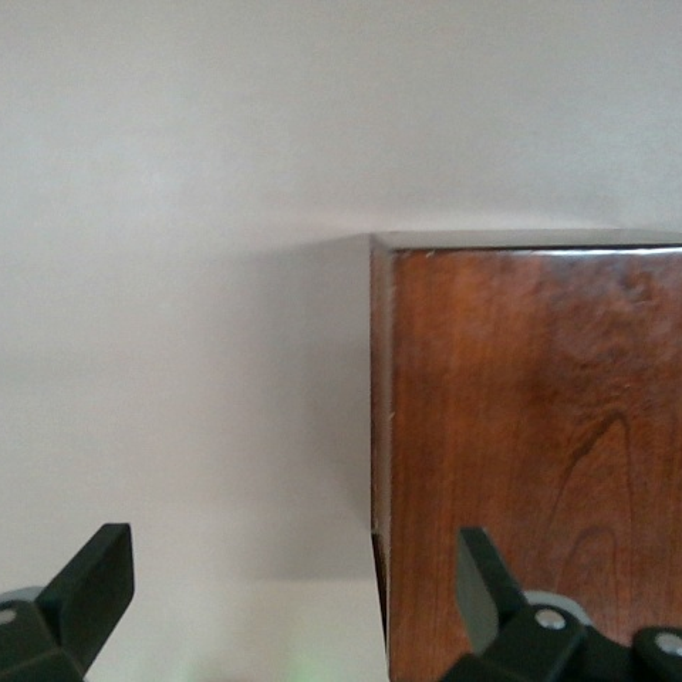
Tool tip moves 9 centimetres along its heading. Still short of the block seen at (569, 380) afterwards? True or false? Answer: True
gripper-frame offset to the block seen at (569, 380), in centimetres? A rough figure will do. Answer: 17 centimetres to the right, 2 centimetres up, 21 centimetres forward
